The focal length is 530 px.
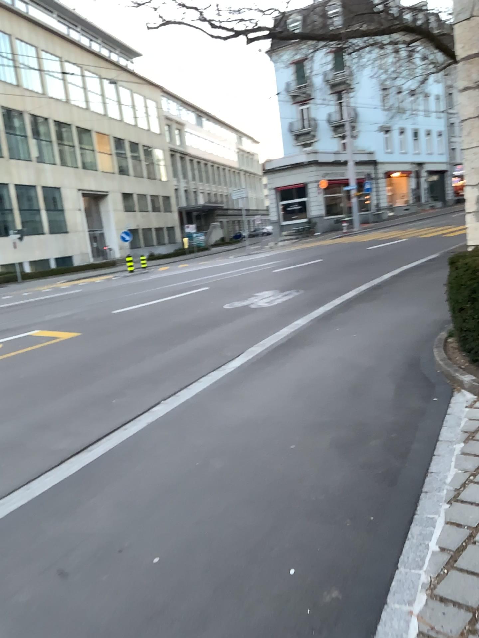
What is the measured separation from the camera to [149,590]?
232 centimetres

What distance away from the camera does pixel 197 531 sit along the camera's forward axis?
2.74 meters

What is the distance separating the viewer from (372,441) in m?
3.41

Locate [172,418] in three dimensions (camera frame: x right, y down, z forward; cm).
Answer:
(-57, 92, 459)

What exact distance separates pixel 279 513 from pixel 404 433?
1.12m

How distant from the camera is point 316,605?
81.1 inches

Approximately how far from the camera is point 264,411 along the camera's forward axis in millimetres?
4316

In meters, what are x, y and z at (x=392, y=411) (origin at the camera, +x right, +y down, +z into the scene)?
(1.10, 0.72, 3.85)

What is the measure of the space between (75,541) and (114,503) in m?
0.39

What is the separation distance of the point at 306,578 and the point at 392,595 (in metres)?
0.35

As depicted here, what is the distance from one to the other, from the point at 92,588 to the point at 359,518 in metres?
1.28

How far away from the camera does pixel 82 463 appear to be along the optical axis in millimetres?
3984

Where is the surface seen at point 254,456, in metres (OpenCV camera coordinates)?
(0.11, 0.95, 3.50)

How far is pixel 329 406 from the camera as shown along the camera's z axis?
417cm

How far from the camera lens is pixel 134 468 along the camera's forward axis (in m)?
3.67

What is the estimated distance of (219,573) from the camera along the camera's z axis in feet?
7.75
